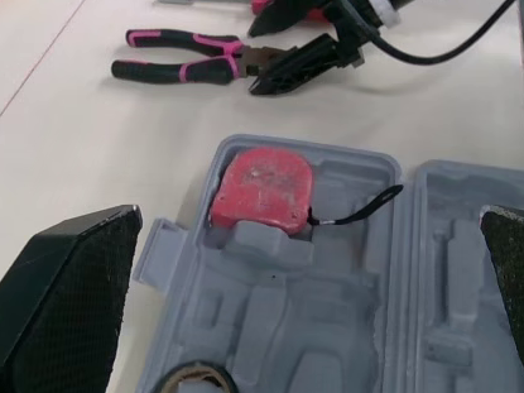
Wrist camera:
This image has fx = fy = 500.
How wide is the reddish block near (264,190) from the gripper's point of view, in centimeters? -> 5.6 cm.
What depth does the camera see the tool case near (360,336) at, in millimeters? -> 265 mm.
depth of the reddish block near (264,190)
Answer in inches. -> 12.0 in.
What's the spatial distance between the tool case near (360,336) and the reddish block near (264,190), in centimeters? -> 10.2 cm.
